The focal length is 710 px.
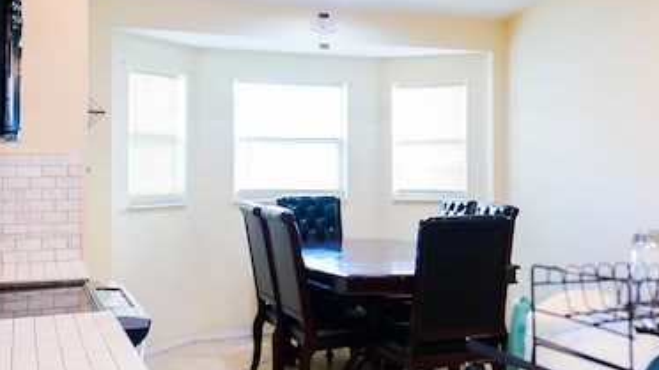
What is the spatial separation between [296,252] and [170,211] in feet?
6.23

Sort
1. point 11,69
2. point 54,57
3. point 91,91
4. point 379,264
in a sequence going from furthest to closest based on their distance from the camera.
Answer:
1. point 91,91
2. point 379,264
3. point 54,57
4. point 11,69

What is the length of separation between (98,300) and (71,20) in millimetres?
1156

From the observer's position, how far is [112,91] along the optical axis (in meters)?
4.49

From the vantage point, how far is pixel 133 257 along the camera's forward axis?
4.90 metres

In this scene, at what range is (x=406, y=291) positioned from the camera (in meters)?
3.36

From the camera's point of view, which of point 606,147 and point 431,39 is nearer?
point 606,147

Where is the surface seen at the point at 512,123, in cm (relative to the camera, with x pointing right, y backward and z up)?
(134, -503, 45)

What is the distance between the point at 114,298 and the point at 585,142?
9.47 feet

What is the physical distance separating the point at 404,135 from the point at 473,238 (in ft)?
8.75

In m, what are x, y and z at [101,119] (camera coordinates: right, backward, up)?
(-1.35, -4.42, 0.40)

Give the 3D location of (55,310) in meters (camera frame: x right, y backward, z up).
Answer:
(-0.77, -2.14, -0.36)

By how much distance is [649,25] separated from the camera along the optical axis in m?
3.63

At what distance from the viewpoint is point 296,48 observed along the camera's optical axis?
5.25 m

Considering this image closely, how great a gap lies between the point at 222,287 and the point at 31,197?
9.16 feet

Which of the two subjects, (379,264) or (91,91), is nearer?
(379,264)

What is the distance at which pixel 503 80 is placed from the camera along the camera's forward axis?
5139 millimetres

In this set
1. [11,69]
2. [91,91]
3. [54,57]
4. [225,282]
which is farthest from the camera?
[225,282]

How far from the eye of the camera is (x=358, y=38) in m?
4.96

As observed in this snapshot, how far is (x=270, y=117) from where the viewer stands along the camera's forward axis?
220 inches

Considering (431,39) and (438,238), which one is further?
(431,39)

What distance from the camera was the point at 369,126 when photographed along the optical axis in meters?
5.77

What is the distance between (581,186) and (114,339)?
328cm
